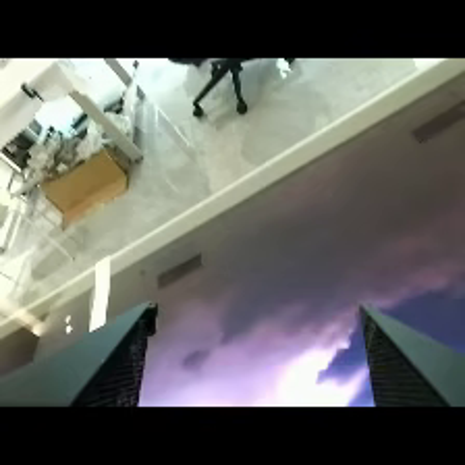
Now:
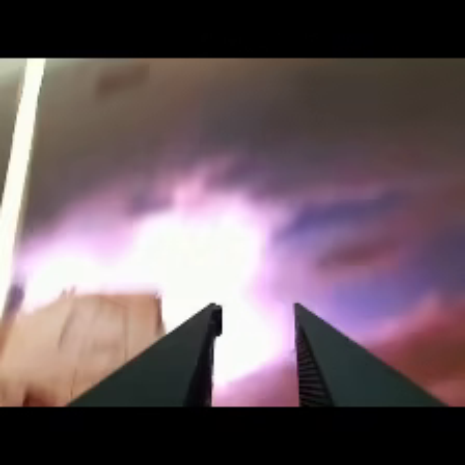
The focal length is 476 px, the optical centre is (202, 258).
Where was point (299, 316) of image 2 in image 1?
on the gripper
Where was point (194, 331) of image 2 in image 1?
on the gripper
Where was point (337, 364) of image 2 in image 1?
on the gripper
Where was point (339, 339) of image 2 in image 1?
on the gripper
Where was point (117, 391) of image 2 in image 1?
on the gripper
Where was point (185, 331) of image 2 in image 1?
on the gripper
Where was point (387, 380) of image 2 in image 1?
on the gripper
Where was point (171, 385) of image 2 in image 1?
on the gripper
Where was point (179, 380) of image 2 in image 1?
on the gripper
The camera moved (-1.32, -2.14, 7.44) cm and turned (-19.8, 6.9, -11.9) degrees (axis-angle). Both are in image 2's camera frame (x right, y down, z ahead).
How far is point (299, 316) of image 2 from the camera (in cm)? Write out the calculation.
Match in image 1: it moves with the camera, so can't triangulate
Estimated depth ≈ 15.5 cm
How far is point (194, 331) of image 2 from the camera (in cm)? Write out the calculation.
Match in image 1: it moves with the camera, so can't triangulate
Estimated depth ≈ 14.0 cm
